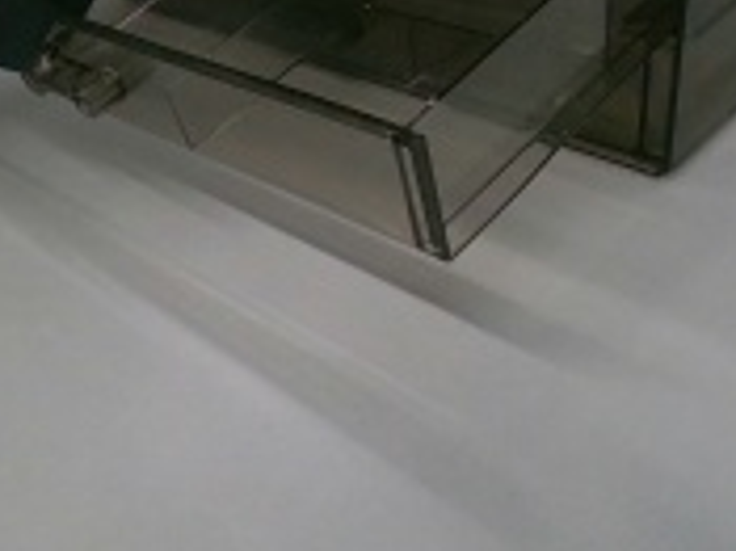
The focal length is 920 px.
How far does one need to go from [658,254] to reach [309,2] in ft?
0.445

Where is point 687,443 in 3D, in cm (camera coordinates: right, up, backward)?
(5.9, -3.2, -17.5)

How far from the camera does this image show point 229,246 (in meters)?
0.243

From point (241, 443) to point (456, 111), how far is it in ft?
0.265

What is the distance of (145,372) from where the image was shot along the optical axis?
213mm

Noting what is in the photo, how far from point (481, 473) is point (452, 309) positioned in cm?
4.7

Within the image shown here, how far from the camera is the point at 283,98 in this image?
0.178 m

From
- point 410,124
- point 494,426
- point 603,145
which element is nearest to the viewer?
point 410,124

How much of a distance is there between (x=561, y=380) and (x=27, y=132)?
0.686 feet

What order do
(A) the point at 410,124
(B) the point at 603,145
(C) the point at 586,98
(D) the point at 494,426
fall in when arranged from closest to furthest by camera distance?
(A) the point at 410,124 → (D) the point at 494,426 → (C) the point at 586,98 → (B) the point at 603,145

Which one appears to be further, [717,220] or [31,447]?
[717,220]

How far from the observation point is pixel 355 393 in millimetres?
197

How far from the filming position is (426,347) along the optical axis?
204 millimetres

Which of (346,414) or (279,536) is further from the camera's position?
(346,414)

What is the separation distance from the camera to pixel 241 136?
0.203 meters

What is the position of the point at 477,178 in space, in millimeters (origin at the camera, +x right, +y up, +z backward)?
(20, 18, -182)

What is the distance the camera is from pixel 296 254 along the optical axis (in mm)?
236

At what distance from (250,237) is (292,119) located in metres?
0.068

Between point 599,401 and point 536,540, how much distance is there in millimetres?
35

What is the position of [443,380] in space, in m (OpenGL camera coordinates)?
(0.016, -0.023, -0.196)

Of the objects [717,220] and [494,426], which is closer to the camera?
[494,426]

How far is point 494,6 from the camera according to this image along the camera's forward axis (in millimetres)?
242

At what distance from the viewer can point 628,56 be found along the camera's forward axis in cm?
21.7
